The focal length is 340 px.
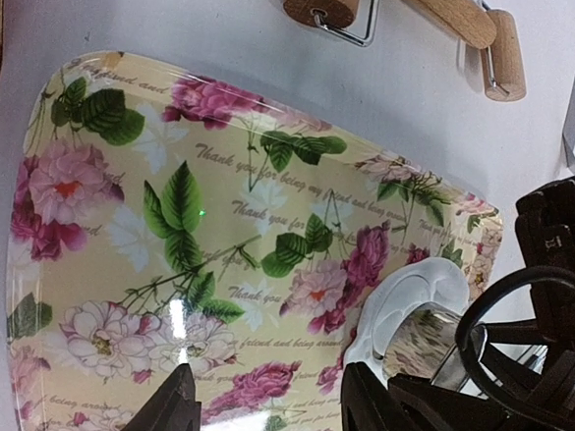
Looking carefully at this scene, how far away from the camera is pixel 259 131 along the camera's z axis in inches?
5.01

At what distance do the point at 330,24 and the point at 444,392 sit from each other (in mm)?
166

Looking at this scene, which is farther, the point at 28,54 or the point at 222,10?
the point at 222,10

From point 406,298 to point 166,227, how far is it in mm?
141

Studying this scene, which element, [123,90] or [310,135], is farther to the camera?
[310,135]

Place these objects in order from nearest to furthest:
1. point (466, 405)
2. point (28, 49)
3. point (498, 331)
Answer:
point (28, 49) → point (466, 405) → point (498, 331)

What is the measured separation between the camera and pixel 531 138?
10.60 inches

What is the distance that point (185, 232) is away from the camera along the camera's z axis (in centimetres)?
12.2

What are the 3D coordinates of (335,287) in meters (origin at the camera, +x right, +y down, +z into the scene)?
(0.024, 0.036, 0.164)

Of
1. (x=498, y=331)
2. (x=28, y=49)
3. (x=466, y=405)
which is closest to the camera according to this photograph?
(x=28, y=49)

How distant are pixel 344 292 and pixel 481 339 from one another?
91 millimetres

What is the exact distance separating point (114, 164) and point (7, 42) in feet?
0.204

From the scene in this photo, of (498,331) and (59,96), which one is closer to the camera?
(59,96)

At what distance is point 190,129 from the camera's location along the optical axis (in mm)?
115

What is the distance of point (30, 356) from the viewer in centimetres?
9.4

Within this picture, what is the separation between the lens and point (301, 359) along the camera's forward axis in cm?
16.4

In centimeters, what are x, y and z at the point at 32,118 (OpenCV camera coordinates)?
(-7.4, -2.8, 7.6)

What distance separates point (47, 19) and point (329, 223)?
0.475 feet

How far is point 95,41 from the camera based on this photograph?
0.092 m

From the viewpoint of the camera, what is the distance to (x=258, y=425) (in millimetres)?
162

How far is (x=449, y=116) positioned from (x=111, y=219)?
0.197 m

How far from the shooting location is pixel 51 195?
94 millimetres

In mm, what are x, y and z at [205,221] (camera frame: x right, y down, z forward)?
(-31, 2, 125)
